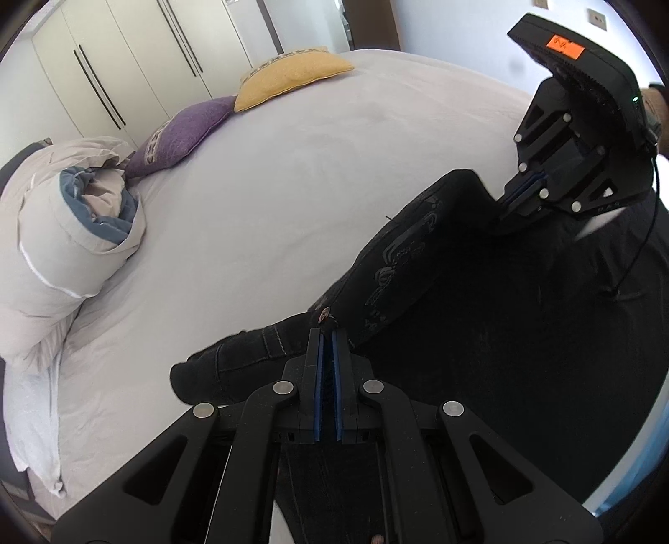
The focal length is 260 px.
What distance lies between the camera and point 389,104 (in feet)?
1.523

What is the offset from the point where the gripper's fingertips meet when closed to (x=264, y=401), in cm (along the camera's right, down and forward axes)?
(-2.0, 0.5, -5.9)

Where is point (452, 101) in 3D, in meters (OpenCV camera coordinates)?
(0.262, -0.373, 0.425)

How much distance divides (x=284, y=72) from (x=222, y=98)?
233 millimetres

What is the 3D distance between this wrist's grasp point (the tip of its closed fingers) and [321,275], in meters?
0.143

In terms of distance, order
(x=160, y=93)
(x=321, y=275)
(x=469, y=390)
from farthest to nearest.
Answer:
(x=160, y=93) > (x=321, y=275) > (x=469, y=390)

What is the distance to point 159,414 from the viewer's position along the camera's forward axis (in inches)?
8.81

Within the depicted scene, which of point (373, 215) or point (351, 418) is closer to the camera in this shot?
point (351, 418)

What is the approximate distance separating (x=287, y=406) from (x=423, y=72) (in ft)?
2.864

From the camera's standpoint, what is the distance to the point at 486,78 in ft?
1.601

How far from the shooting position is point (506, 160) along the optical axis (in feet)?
0.959

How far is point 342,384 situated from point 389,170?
32.1 cm

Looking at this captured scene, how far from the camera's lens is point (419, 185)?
30.5cm

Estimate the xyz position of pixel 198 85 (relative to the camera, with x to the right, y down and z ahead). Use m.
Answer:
(-1.075, -1.531, 1.481)

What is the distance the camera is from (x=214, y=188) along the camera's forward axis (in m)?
0.451

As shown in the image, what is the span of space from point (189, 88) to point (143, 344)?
217.2 cm

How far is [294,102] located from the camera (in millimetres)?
616

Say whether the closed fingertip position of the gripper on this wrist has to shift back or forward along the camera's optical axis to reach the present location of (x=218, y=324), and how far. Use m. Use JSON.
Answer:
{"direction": "forward", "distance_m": 0.139}

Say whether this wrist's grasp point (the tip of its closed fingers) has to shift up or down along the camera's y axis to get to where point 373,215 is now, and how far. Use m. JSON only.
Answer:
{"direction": "up", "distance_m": 0.103}

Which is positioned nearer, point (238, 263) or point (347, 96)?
point (238, 263)

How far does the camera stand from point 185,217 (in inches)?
16.80

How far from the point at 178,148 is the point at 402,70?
73.4cm

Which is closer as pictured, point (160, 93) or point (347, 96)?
point (347, 96)

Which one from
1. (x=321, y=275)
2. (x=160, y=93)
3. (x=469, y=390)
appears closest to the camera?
(x=469, y=390)

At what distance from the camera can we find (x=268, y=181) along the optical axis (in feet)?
1.316

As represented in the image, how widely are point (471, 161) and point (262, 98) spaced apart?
72.6cm

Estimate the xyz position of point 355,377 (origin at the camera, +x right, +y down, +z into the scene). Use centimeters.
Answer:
(0.9, 3.8, 8.9)
